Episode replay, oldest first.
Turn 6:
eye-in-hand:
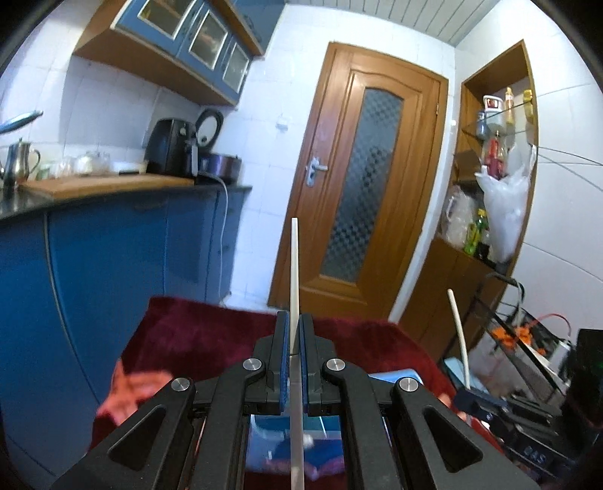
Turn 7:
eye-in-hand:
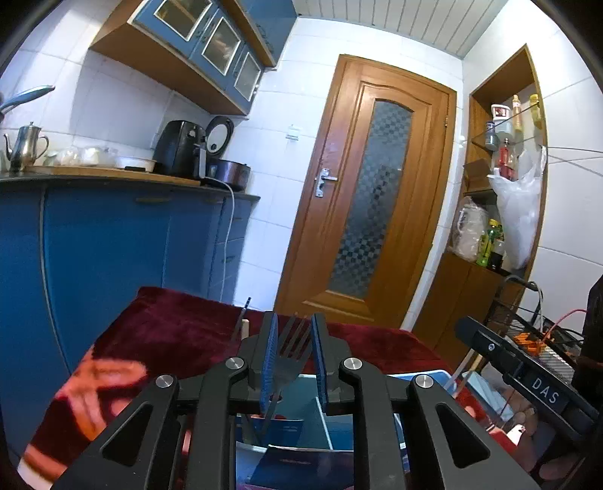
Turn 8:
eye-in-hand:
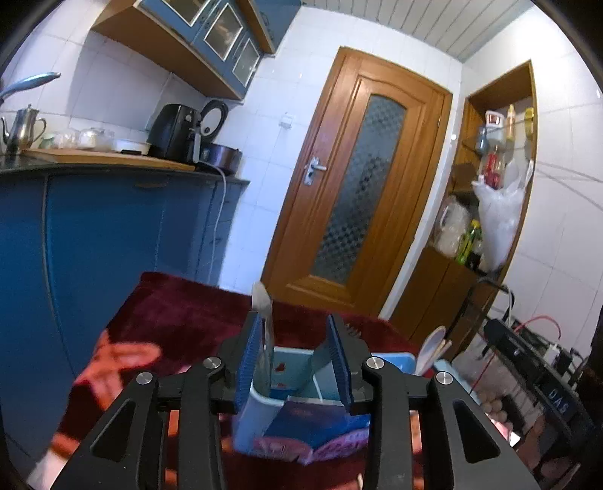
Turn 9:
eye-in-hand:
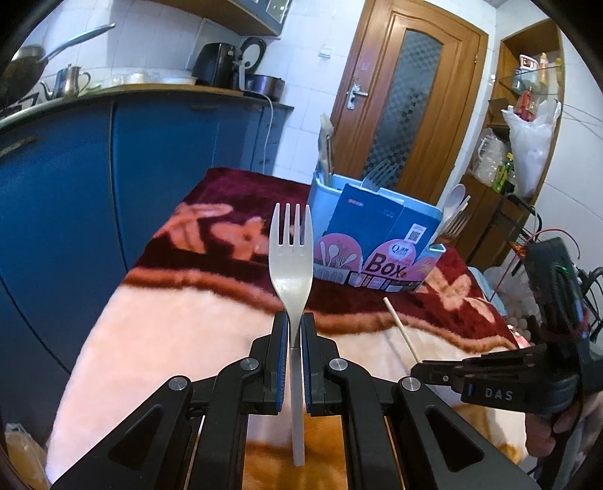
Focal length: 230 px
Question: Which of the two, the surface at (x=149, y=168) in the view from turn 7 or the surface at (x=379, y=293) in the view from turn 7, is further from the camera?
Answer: surface at (x=379, y=293) in the view from turn 7

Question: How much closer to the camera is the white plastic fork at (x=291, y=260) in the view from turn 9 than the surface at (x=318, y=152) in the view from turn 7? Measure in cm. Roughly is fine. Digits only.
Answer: 118

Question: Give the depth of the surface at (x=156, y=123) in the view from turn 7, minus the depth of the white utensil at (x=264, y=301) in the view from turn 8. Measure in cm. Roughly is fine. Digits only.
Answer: 78

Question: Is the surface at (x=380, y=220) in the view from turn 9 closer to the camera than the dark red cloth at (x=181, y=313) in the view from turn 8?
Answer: Yep

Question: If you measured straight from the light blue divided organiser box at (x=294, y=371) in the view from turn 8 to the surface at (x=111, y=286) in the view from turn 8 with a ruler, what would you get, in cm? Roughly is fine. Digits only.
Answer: 66

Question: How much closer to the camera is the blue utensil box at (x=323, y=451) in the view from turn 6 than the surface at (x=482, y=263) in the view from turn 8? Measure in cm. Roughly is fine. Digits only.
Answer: 62

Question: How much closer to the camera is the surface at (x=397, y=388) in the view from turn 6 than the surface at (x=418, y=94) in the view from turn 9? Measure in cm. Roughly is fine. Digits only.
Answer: 96

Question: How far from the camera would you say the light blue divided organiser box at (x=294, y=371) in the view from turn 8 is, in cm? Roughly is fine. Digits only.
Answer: 20

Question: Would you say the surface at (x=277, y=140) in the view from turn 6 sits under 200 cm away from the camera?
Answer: Yep

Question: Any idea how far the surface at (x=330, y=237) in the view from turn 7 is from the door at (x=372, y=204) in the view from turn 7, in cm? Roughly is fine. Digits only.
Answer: 32

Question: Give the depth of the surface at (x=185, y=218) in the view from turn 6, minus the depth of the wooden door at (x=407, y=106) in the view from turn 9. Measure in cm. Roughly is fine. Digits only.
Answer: -25

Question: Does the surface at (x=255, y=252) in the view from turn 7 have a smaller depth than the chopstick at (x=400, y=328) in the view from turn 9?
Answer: Nope

